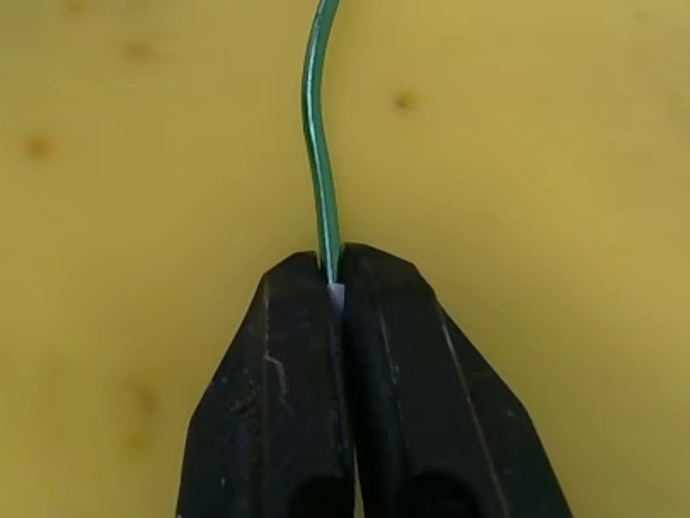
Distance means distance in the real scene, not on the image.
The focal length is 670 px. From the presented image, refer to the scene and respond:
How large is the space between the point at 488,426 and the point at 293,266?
0.114 feet

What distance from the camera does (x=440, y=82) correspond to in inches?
4.78

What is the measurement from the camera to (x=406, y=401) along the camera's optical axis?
0.068 metres

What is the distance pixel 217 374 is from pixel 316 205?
0.141ft

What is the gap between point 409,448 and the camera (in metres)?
0.064

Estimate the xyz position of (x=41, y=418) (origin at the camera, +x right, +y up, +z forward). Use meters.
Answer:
(-0.046, -0.024, 0.099)

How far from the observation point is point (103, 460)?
0.098m

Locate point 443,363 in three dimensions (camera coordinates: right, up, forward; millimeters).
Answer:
(10, -11, 72)

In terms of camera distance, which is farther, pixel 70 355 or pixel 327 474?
pixel 70 355

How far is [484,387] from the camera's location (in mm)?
72

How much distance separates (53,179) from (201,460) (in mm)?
66

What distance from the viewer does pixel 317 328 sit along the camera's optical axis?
3.02 inches

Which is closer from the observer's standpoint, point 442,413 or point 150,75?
point 442,413

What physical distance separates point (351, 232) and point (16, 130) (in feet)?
0.201

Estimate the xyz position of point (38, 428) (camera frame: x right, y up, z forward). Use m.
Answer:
(-0.046, -0.026, 0.098)

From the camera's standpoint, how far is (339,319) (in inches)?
3.27

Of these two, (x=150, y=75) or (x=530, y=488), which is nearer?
(x=530, y=488)

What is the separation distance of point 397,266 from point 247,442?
0.113ft

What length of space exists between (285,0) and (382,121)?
3.1 cm

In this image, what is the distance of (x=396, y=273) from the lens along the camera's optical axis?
0.087 meters

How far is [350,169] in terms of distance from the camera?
0.374 ft
